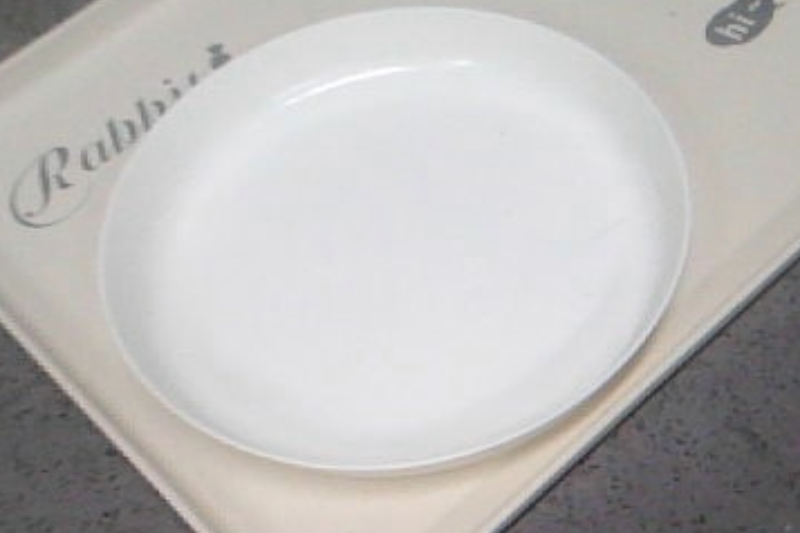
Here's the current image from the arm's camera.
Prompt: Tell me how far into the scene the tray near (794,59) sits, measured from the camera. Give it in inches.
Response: About 15.0 inches.

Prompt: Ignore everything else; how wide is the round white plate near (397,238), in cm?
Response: About 18.1 centimeters.

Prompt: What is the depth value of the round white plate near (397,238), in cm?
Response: About 35.6 centimeters.

